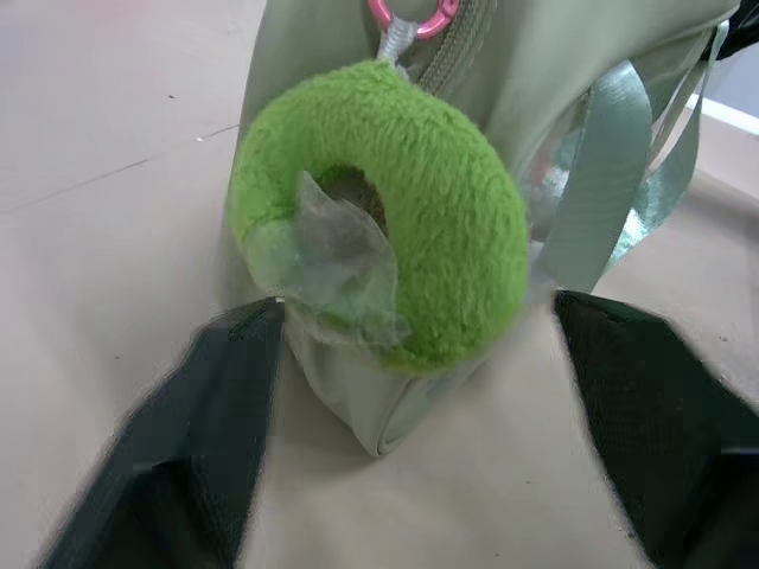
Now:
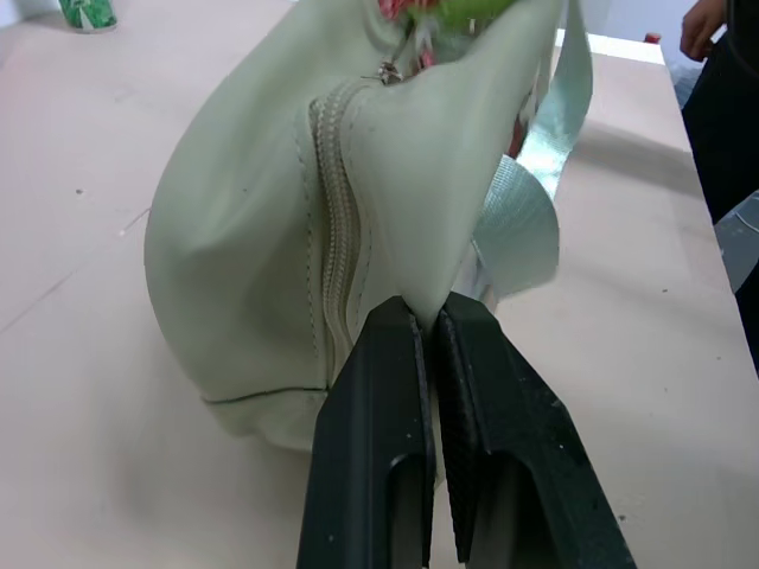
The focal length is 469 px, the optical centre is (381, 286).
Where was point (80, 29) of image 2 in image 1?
out of view
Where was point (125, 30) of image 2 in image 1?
out of view
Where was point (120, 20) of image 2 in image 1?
out of view
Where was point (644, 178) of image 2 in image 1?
[723, 232]
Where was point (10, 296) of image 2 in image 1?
[85, 162]
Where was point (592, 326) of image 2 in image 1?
hidden
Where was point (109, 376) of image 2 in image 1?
[155, 251]
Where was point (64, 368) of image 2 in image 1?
[116, 233]
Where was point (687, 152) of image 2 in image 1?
out of view
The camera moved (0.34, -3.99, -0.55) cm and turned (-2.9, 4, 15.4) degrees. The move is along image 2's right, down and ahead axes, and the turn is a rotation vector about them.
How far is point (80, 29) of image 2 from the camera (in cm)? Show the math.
Match in image 1: out of view, so can't triangulate
Depth by eye ≈ 52.6 cm
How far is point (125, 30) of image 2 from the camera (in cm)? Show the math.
Match in image 1: out of view, so can't triangulate
Depth by eye ≈ 54.6 cm
